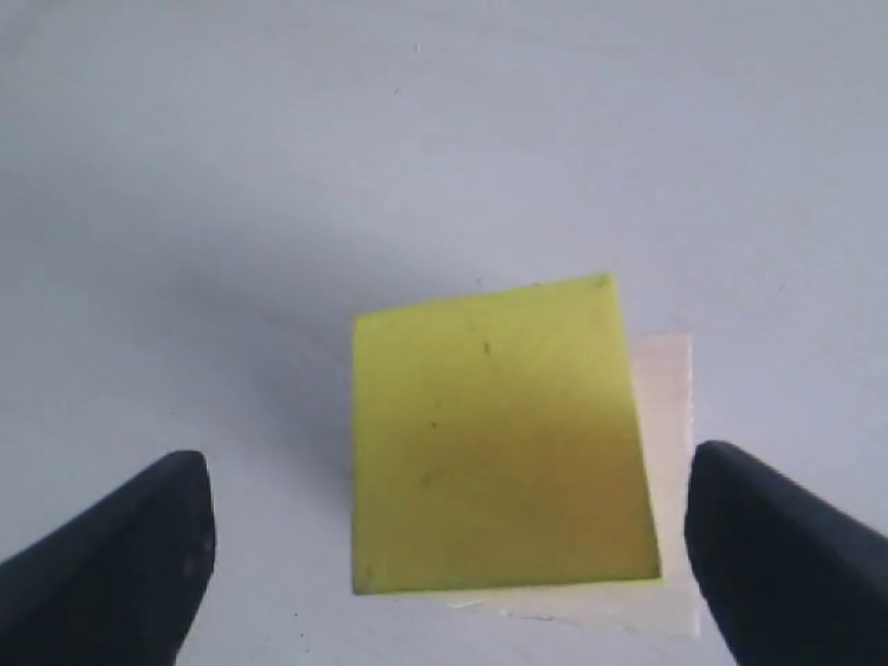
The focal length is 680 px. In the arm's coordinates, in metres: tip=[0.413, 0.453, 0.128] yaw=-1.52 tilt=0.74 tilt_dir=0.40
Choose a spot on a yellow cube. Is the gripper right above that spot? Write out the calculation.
Yellow cube: at (501, 477)
Spot straight below the gripper: (480, 505)
Error right in the image ≈ 0.004 m
Error up in the image ≈ 0.006 m
Image right, in the arm's axes = (cos(yaw), sin(yaw)) = (cos(-1.52), sin(-1.52)) = (0.051, -0.999)
Image up, in the arm's axes = (-sin(yaw), cos(yaw)) = (0.999, 0.051)
Move = error right · image right + error up · image up = 0.004 · (0.051, -0.999) + 0.006 · (0.999, 0.051) = (0.006, -0.004) m
New position = tip + move = (0.413, 0.453) + (0.006, -0.004) = (0.419, 0.449) m
Length of the move = √(0.006² + (-0.004)²) = 0.007 m
Lined up (within 0.02 m)? 0.007 < 0.02, so yes
